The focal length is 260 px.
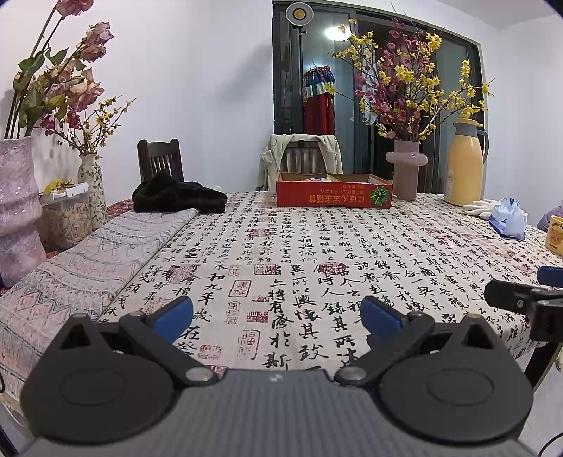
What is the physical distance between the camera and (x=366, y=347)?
0.690 feet

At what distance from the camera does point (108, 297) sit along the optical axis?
26.3cm

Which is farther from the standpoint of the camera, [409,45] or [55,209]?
[409,45]

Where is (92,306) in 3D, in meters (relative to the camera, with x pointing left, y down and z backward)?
(0.216, 0.086, -0.242)

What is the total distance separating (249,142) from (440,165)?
189.7 cm

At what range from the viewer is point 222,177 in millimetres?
2068

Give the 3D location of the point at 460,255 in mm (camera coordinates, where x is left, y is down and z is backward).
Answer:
(-318, 39, -378)

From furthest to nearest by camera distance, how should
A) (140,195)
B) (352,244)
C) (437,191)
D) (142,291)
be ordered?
(437,191)
(140,195)
(352,244)
(142,291)

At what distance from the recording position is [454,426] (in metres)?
0.033

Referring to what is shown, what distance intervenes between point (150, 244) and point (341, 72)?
2.341 meters

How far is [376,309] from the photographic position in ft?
0.386

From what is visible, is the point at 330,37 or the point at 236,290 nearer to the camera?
the point at 236,290

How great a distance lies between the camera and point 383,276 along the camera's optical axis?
331mm

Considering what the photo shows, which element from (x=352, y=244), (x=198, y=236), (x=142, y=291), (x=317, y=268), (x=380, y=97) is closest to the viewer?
(x=142, y=291)

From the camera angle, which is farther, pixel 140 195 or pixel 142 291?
pixel 140 195

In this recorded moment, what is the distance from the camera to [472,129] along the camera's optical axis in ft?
2.137

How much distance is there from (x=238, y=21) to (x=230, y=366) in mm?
2438

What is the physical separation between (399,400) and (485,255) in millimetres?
483

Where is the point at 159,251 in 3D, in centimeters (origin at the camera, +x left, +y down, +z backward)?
(20.1, 3.1, -41.8)

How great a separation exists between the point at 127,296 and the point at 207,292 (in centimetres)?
10.5

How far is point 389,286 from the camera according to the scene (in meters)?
0.307

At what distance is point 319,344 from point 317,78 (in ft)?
5.546

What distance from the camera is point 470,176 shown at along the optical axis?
683 millimetres
